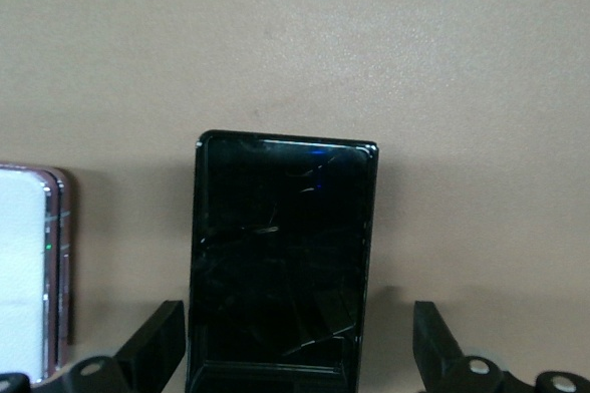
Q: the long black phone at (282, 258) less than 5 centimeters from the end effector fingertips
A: Yes.
